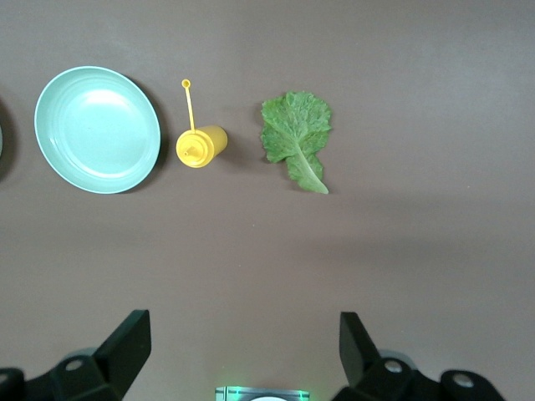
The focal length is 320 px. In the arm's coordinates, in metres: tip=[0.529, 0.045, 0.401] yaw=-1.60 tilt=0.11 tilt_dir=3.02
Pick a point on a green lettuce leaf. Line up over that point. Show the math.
Green lettuce leaf: at (296, 129)
Going straight down, the gripper lands at: (263, 183)
Gap right in the picture ≈ 0.054 m
Gap up in the picture ≈ 0.089 m
Picture right, in the arm's axes = (cos(yaw), sin(yaw)) = (cos(-1.60), sin(-1.60)) = (-0.029, -1.000)
Picture up, in the arm's axes = (-sin(yaw), cos(yaw)) = (1.000, -0.029)
Move = gap right × picture right + gap up × picture up = 0.054 × (-0.029, -1.000) + 0.089 × (1.000, -0.029) = (0.087, -0.057) m
New position = tip + move = (0.529, 0.045) + (0.087, -0.057) = (0.616, -0.012) m
Length of the move = √(0.087² + (-0.057)²) = 0.104 m
Lined up before moving (within 0.02 m)? 0.104 ≥ 0.02, so no
